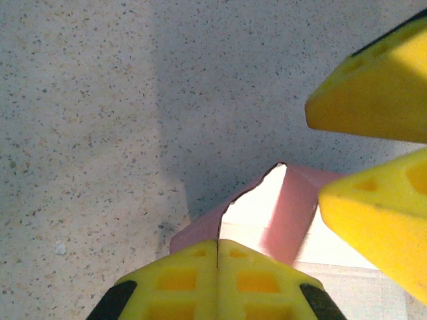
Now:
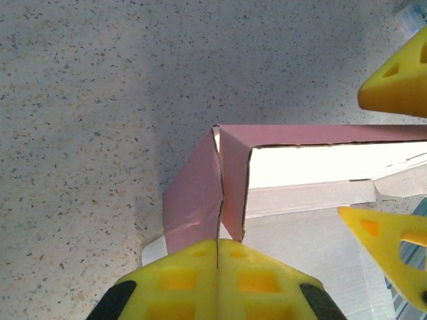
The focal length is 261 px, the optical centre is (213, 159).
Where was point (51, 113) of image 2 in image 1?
[120, 208]
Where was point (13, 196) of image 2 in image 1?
[85, 293]
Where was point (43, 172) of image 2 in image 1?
[112, 267]
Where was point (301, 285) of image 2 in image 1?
on the gripper
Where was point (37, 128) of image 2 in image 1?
[108, 223]
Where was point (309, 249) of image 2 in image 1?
out of view
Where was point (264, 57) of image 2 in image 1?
[314, 136]
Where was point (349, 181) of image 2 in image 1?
hidden
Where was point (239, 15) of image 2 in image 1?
[289, 96]
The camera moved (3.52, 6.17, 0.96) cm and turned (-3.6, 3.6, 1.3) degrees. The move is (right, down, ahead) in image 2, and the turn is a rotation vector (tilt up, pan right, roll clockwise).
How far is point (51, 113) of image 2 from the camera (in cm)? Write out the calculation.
In image 1: (120, 208)
Lens distortion: small
Corrected for the turn = (120, 208) rotated by (3.6, -3.6, -1.3) degrees = (103, 194)
Parallax in y = 194 - 113 = 81 px
Pixels from centre = 194 - 159 = 35 px
Depth = (focal length · move down - pixels from centre · move ahead) / parallax = (261 · 6.17 - 35 · 0.96) / 81 = (1610.37 - 33.6) / 81 = 1576.77 / 81 = 19.5 cm
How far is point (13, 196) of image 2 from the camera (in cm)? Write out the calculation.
In image 1: (85, 293)
Lens distortion: small
Corrected for the turn = (85, 293) rotated by (3.6, -3.6, -1.3) degrees = (71, 280)
Parallax in y = 280 - 196 = 84 px
Pixels from centre = 280 - 159 = 121 px
Depth = (focal length · move down - pixels from centre · move ahead) / parallax = (261 · 6.17 - 121 · 0.96) / 84 = (1610.37 - 116.16) / 84 = 1494.21 / 84 = 17.8 cm
